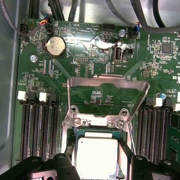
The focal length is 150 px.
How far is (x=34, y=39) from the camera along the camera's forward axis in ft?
0.529

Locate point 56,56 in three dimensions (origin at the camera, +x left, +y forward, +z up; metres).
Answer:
(0.036, 0.159, 0.036)

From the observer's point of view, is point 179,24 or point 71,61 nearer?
point 71,61

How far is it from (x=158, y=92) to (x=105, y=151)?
87 mm

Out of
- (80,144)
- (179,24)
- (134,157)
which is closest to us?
(134,157)

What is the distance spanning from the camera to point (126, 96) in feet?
0.539

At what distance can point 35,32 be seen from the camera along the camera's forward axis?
0.162 meters

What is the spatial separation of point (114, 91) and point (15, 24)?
124 mm

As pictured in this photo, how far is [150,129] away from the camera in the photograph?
0.528 ft

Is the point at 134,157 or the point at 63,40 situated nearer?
the point at 134,157

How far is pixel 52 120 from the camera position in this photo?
15.7 centimetres

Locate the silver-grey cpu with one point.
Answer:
(96,148)

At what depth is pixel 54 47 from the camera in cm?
15.7

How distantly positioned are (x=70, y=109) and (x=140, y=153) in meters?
0.091

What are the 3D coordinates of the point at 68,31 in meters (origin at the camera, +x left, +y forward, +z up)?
(0.024, 0.163, 0.064)

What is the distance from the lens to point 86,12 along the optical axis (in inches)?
7.08

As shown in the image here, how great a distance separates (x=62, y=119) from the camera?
159mm

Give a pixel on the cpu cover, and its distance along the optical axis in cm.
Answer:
[107, 78], 16.2 cm

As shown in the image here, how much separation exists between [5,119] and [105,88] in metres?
0.107
